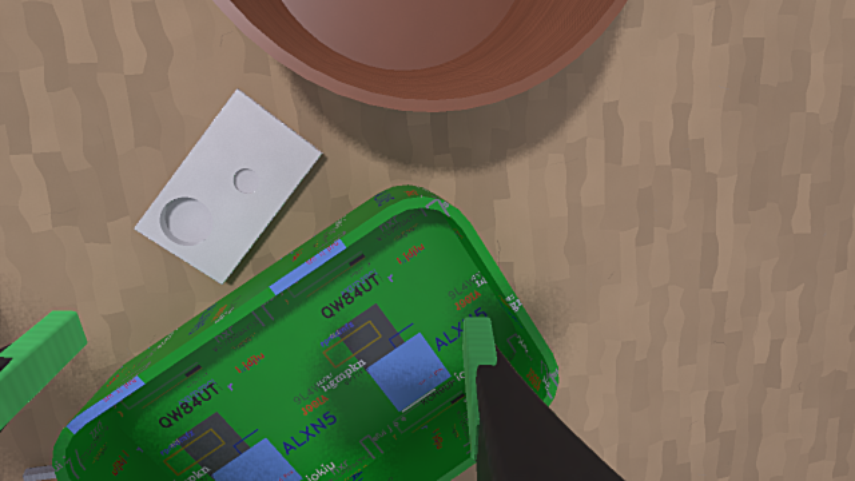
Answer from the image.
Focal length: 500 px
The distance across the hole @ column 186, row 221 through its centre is 3 centimetres.
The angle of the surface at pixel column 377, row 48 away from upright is 90°.
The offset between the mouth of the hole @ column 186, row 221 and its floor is 1 centimetre.
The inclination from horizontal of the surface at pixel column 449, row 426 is 90°.
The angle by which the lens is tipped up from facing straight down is 16°.
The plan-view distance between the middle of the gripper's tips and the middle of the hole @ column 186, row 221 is 7 centimetres.
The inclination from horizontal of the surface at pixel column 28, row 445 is 0°.
